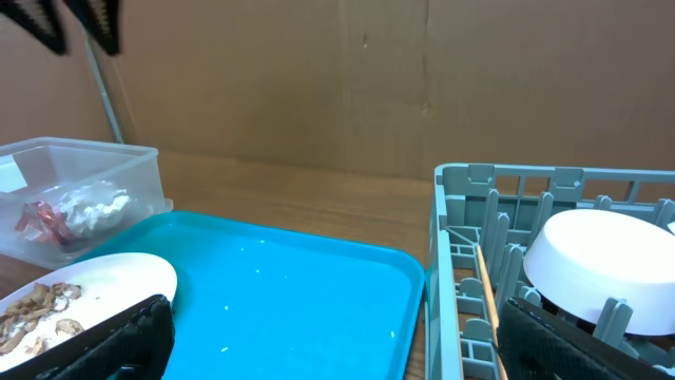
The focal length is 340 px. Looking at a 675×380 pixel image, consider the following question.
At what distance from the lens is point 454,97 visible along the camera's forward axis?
21.84 inches

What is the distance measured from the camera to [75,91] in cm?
91.6

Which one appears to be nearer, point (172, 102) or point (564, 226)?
point (564, 226)

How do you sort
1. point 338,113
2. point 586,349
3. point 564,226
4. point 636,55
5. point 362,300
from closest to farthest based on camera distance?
point 586,349
point 564,226
point 362,300
point 636,55
point 338,113

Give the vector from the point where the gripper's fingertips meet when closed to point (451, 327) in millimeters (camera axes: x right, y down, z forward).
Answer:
(66, 43, 96)

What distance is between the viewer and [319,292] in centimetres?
36.9

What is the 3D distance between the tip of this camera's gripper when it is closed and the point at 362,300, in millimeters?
275

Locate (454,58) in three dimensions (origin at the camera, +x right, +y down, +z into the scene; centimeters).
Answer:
(18.6, -20.2, 53.0)

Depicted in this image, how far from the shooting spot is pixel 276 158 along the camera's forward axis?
29.55 inches

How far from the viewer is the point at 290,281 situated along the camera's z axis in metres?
0.39

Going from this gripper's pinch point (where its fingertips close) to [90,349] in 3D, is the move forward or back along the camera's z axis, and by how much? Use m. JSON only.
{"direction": "back", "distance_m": 0.030}

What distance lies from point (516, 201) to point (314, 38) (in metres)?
0.42

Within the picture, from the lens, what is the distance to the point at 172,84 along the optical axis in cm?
80.3

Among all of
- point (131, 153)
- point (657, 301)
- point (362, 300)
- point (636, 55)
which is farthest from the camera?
point (131, 153)

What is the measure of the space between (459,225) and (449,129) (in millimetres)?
203

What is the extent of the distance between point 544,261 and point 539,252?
0.01 m

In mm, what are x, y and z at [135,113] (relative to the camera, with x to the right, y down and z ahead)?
(-531, -200, 907)

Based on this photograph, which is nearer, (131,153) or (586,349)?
(586,349)

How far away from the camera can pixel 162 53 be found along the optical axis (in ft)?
2.55

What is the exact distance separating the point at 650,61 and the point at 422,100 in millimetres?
297

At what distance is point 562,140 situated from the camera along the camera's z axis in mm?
520

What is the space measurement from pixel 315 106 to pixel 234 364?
0.48 metres

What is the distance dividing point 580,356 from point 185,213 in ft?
1.74

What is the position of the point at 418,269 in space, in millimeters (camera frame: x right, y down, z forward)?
(92, 89, 376)

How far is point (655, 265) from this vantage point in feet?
0.81

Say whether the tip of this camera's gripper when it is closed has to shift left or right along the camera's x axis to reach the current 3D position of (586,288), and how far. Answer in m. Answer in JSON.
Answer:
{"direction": "right", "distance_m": 0.191}

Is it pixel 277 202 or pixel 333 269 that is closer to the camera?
pixel 333 269
